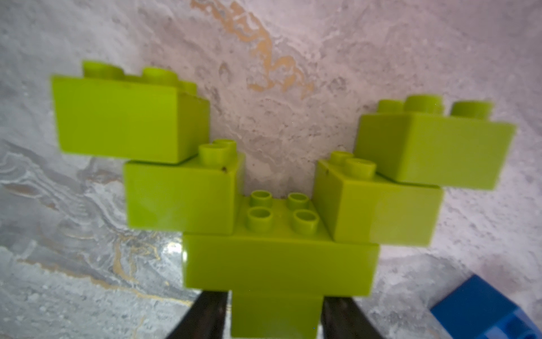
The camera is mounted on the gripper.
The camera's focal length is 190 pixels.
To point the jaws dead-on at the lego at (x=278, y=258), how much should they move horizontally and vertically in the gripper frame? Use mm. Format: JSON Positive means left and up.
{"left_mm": -2, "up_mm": 36}

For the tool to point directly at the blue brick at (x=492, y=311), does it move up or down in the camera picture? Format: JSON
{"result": "down"}

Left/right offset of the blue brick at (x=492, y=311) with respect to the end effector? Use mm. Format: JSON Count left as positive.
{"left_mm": -106}

